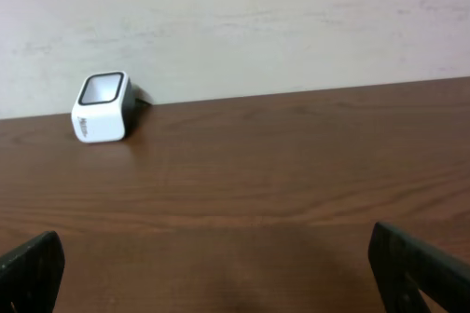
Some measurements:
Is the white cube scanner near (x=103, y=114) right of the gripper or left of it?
Left.
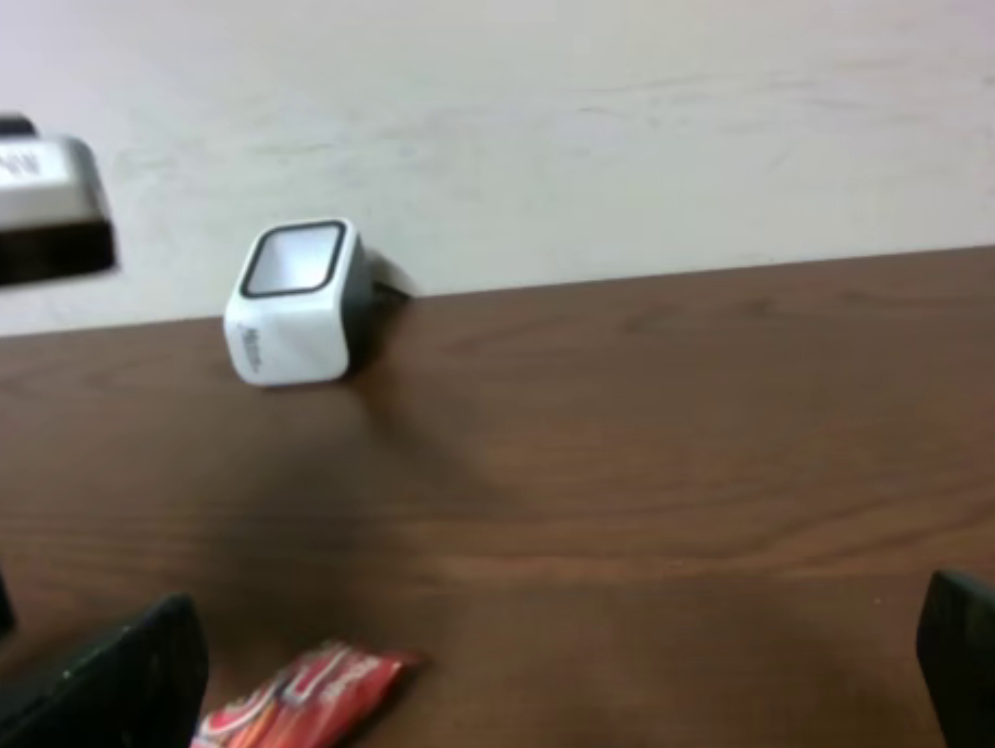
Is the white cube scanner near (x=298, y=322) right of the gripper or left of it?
Left.
